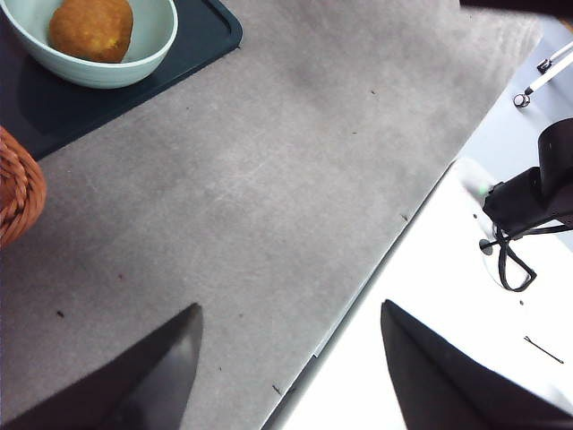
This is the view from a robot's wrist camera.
### For lining up with the brown kiwifruit at 92,30, which lateral direction is correct for the gripper?
A: left
B: right
A

### Does the claw lie to the right of the bowl at 153,40 here?
A: Yes
B: No
A

### Suppose the gripper extends 0.09 metres forward. Do the fingertips end up short of the point level with the brown kiwifruit at 92,30?
A: No
B: Yes
B

